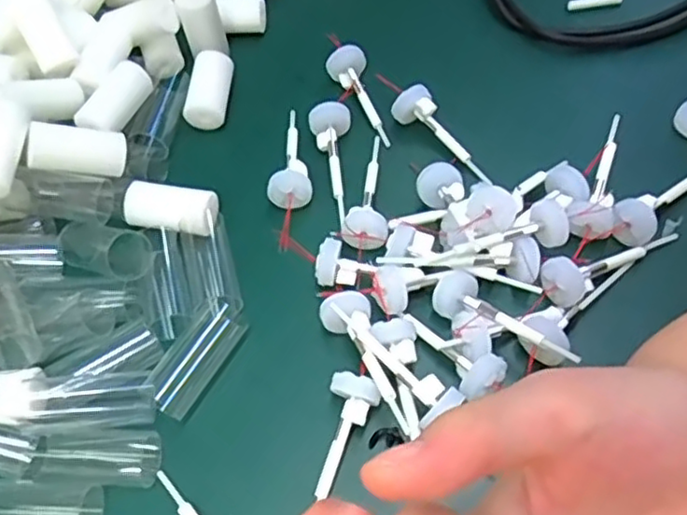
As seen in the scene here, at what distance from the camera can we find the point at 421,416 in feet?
0.86

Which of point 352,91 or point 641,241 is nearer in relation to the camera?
point 641,241

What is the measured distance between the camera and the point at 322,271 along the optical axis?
0.29m

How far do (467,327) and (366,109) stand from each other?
138mm

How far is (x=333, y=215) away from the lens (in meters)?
0.32

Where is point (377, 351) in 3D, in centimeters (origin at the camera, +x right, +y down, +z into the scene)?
(1.3, 3.7, 26.7)

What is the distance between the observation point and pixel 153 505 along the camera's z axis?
0.26 m

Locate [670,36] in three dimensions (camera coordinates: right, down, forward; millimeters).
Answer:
(179, -121, 371)

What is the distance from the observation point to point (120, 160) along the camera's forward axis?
315 mm

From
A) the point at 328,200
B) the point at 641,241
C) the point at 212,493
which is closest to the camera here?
the point at 212,493

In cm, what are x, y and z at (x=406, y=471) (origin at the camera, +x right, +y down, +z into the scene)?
(1.3, 4.6, 14.4)

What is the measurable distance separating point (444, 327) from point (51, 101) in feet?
0.71

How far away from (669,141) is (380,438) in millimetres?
210

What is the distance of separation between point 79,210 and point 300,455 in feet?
0.48

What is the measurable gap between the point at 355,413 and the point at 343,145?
14.4cm

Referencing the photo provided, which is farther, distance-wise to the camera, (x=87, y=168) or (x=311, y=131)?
(x=311, y=131)

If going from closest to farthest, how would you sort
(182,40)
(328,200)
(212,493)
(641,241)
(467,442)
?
(467,442), (212,493), (641,241), (328,200), (182,40)

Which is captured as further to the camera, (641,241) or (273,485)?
(641,241)

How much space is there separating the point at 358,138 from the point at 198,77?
0.09 meters

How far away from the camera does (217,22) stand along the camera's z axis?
1.202 feet

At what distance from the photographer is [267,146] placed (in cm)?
34.9

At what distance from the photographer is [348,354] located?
0.28 m

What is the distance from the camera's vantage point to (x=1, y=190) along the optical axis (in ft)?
0.93
